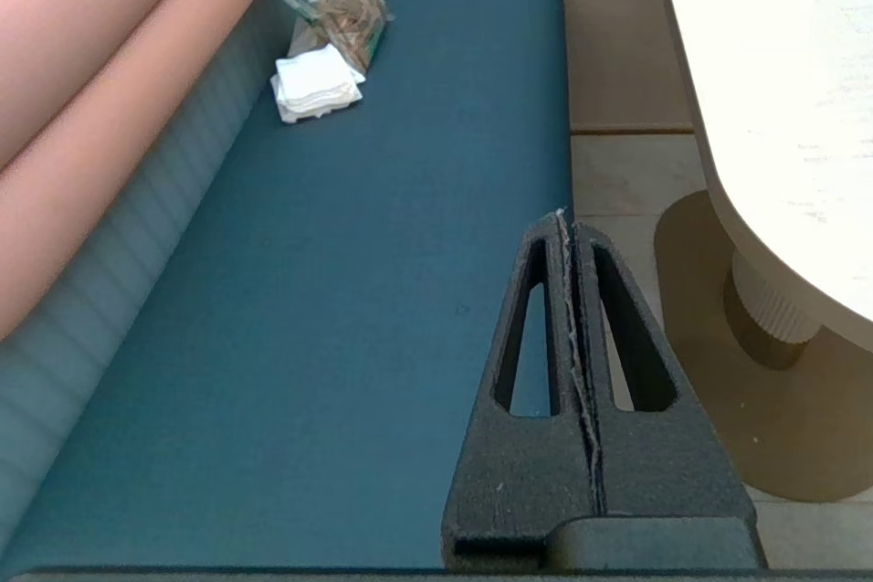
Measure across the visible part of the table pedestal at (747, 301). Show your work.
True span ≈ 71.9 cm
Edges: (689, 196), (854, 495)
Span in the image = √((854 - 689)² + (495 - 196)²) = 342 px
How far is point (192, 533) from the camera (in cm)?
56.2
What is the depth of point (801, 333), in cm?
101.4
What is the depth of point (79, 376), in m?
0.697
